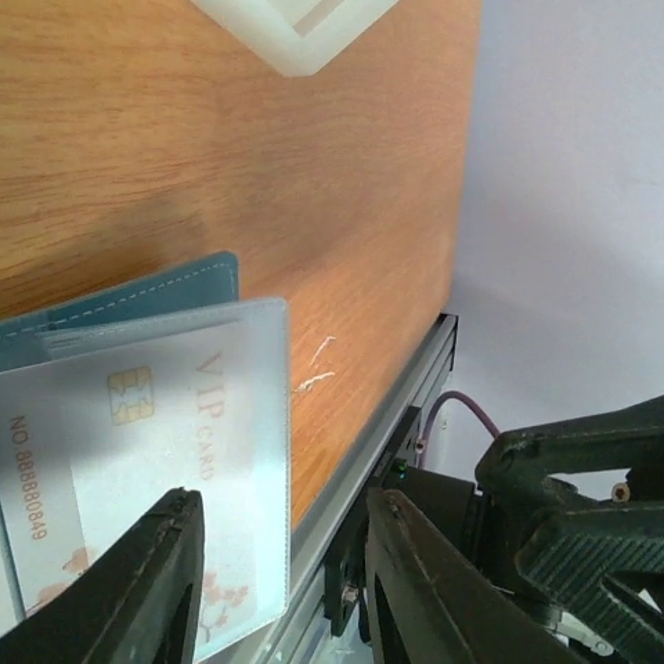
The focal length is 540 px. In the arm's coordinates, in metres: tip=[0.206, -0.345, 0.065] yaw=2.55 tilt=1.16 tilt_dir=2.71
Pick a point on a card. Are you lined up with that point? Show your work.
Card: pixel (97, 432)
Going straight down, the gripper lands at: (124, 471)
Error right in the image ≈ -0.003 m
Error up in the image ≈ 0.010 m
Image right, in the arm's axes = (cos(yaw), sin(yaw)) = (cos(2.55), sin(2.55)) = (-0.830, 0.558)
Image up, in the arm's axes = (-sin(yaw), cos(yaw)) = (-0.558, -0.830)
Move = error right × image right + error up × image up = -0.003 × (-0.830, 0.558) + 0.010 × (-0.558, -0.830) = (-0.003, -0.010) m
Target = tip + move = (0.206, -0.345) + (-0.003, -0.010) = (0.203, -0.355) m
Length of the move = √((-0.003)² + (-0.010)²) = 0.010 m
Lined up (within 0.02 m)? 0.010 < 0.02, so yes
